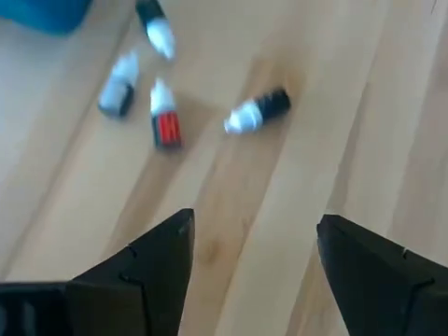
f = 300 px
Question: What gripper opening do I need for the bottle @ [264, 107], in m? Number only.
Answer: 0.02

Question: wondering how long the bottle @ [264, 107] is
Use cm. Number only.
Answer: 5

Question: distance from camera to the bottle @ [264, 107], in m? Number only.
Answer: 0.22

